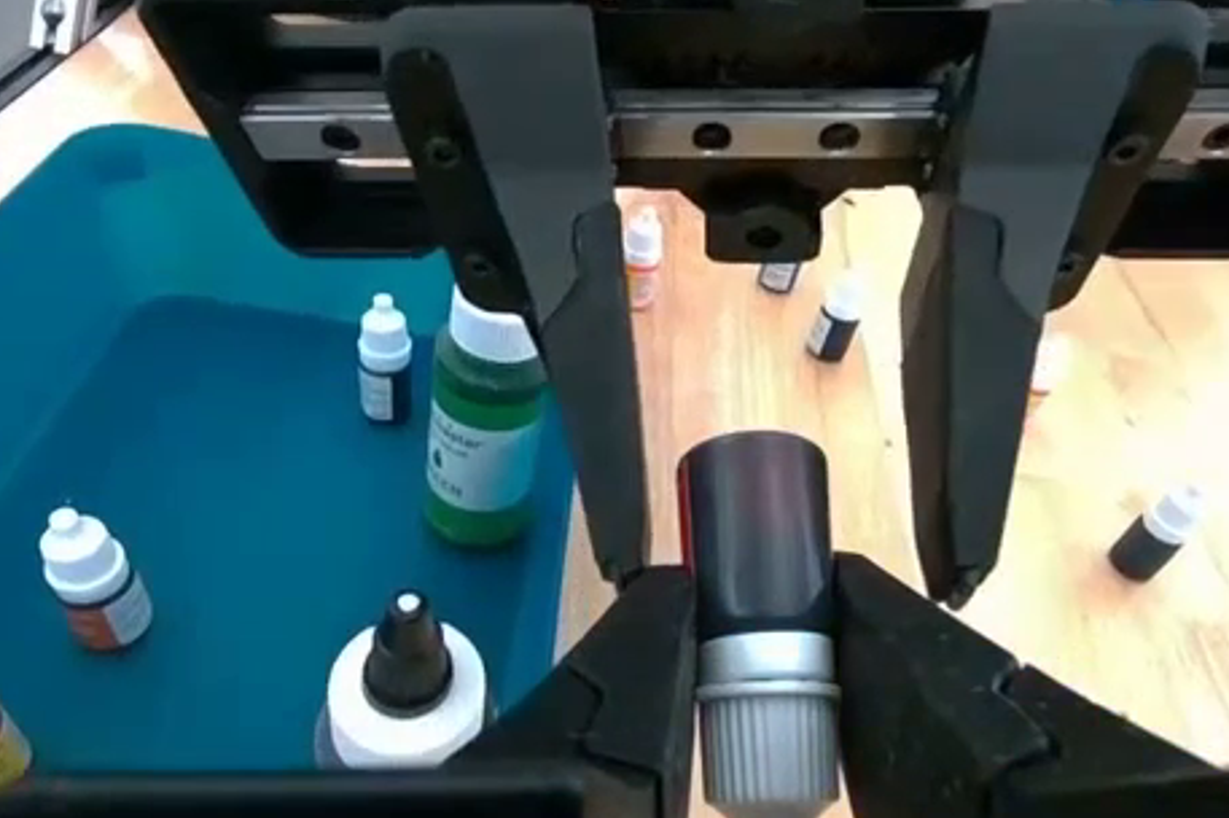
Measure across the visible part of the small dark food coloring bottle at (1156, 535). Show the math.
Physical span ≈ 4.3 cm
Edge pixels: (1120, 572), (1198, 494)
Apparent span = √((1198 - 1120)² + (572 - 494)²) = 110 px
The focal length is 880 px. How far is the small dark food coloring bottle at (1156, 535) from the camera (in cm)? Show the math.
Distance = focal length × physical span / apparent span = 880 × 4.3 / 110 = 34.4 cm
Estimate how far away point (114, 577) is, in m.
0.224
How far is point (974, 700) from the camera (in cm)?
6.8
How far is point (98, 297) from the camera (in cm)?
31.0
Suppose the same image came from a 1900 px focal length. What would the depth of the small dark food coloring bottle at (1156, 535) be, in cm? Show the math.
Distance = focal length × physical span / apparent span = 1900 × 4.3 / 110 = 74.3 cm
